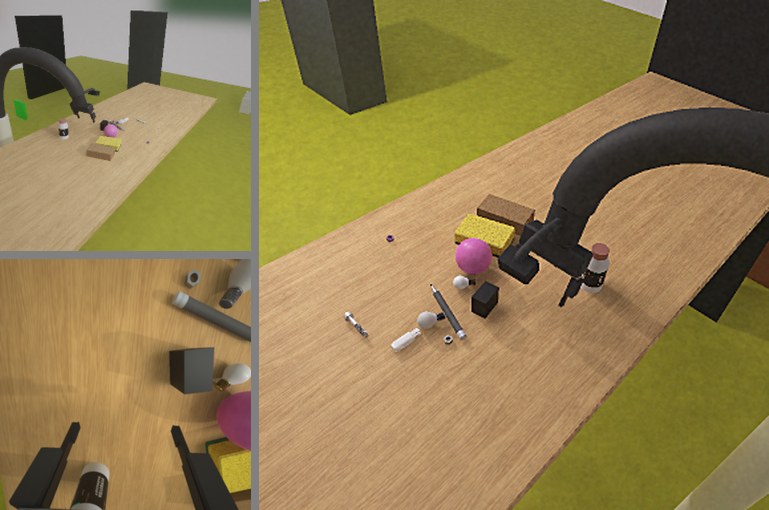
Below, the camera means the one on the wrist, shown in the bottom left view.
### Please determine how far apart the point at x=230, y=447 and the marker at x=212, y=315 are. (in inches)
6.6 inches

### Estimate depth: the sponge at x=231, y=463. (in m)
0.163 metres

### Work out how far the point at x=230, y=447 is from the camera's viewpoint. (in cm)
16.9 centimetres

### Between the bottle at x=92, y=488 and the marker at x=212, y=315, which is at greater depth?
the bottle

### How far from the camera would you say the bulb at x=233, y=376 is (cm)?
14.4 centimetres

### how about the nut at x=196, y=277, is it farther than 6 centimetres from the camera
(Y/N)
Y

